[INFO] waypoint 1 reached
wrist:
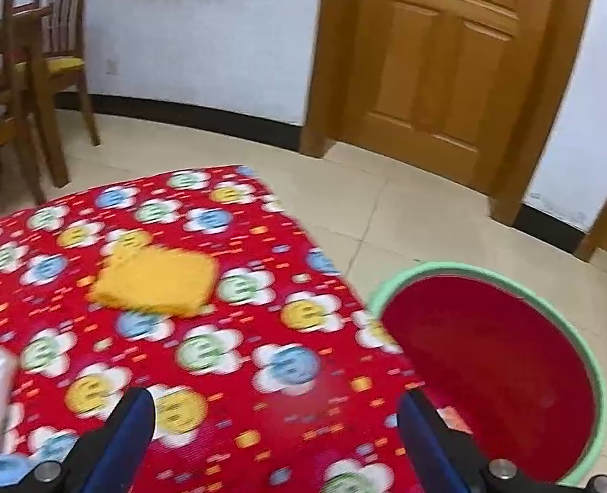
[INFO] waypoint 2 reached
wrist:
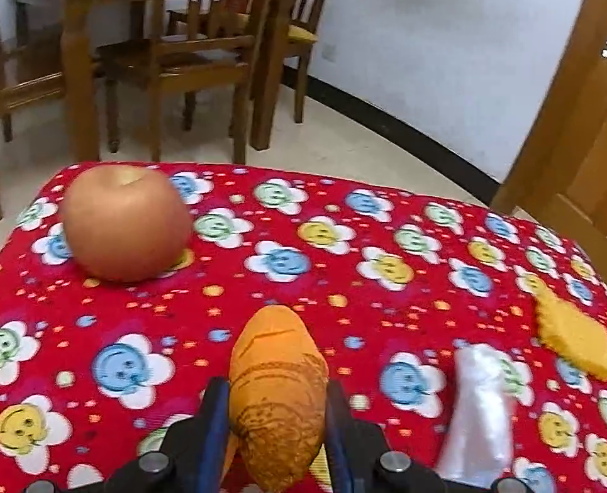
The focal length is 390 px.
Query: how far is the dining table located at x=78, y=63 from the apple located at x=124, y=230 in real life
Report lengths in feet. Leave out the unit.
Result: 3.0
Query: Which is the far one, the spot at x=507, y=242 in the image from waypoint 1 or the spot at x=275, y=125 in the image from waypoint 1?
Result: spot at x=275, y=125 in the image from waypoint 1
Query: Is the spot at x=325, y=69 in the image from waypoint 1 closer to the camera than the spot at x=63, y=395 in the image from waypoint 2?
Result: no
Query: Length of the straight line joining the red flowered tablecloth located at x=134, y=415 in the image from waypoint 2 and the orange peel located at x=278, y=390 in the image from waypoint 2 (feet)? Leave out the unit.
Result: 0.3
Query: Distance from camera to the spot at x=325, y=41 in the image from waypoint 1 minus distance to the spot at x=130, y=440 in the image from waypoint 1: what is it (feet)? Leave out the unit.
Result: 4.2
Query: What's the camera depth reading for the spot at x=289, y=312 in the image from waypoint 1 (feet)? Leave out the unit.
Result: 0.8
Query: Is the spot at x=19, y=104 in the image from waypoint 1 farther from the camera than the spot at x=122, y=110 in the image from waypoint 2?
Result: no
